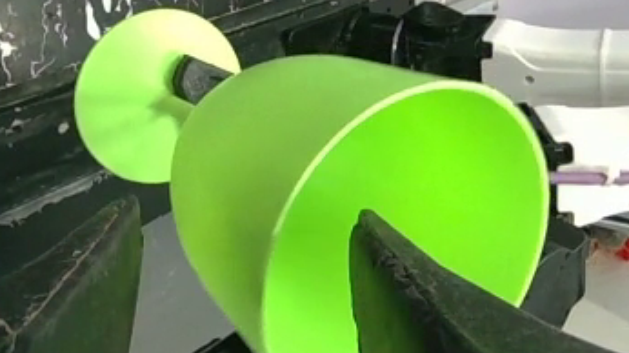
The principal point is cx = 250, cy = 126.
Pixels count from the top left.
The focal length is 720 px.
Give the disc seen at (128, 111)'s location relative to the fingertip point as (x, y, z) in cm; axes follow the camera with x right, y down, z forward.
(-4.8, -2.5, 14.2)
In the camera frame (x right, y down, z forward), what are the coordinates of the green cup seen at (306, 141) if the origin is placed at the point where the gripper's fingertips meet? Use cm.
(1.3, -1.6, -0.2)
